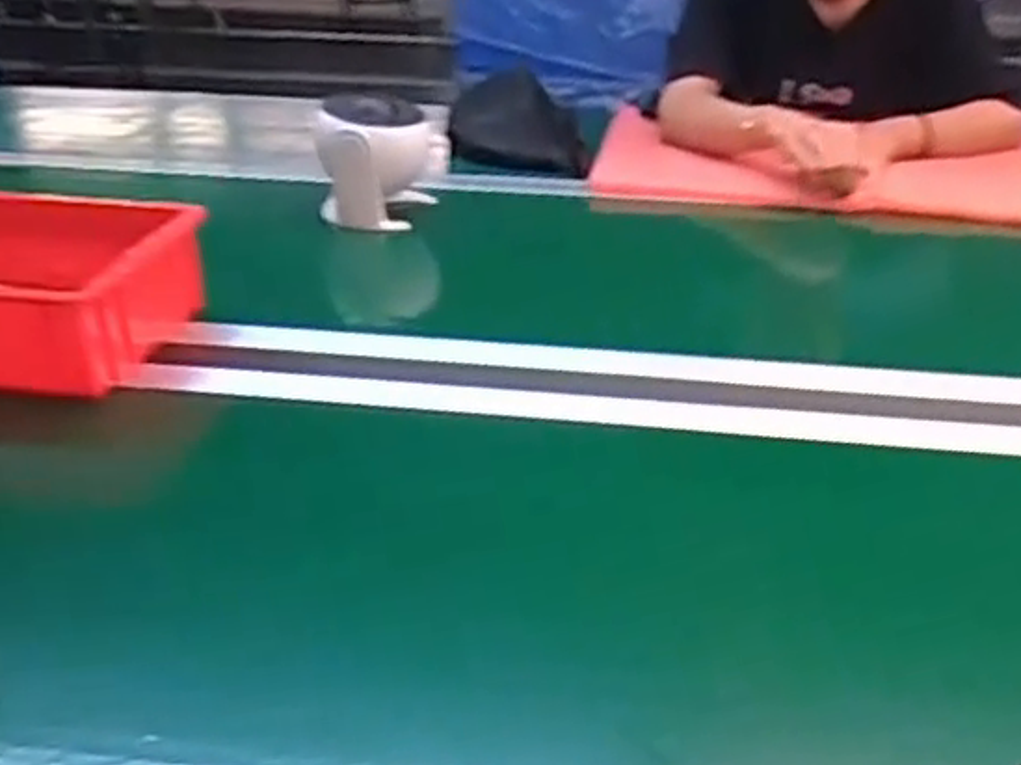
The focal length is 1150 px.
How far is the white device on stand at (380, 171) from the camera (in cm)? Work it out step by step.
Edge pixels: (379, 94), (379, 232)
Actual size ≈ 14.4 cm
Size in the image = 232 - 94 = 138 px
Distance = focal length × actual size / size in the image = 1150 × 14.4 / 138 = 120.0 cm
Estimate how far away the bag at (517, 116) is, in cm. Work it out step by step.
Edge pixels: (446, 133), (581, 133)
Actual size ≈ 16.4 cm
Size in the image = 581 - 446 = 135 px
Distance = focal length × actual size / size in the image = 1150 × 16.4 / 135 = 139.7 cm
